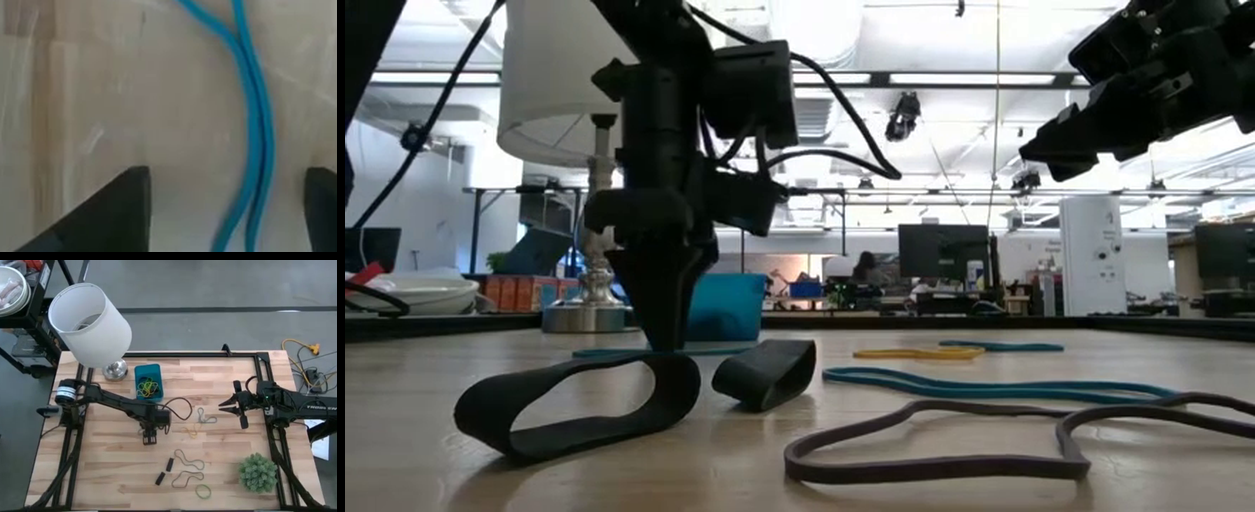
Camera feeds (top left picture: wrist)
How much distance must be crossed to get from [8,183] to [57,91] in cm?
2.2

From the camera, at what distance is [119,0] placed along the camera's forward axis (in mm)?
83

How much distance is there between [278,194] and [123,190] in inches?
1.21

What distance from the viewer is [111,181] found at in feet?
0.310

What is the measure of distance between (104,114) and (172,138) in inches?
0.54

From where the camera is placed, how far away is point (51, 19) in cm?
8.5

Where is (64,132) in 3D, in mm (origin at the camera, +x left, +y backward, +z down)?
(20, -92, 1)

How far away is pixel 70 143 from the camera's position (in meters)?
0.093

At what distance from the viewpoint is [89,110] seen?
0.090m

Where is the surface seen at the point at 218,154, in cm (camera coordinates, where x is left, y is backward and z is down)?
(-1.0, -9.3, 0.5)

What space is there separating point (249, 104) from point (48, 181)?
42 mm

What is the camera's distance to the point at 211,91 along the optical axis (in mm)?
89

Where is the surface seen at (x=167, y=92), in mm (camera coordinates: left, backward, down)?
(0, -89, -6)

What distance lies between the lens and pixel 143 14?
84mm

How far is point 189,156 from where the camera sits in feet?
0.306

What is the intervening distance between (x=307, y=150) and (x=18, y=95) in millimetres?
56

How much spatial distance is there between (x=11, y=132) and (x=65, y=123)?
11 mm

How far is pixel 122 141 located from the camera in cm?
9.2
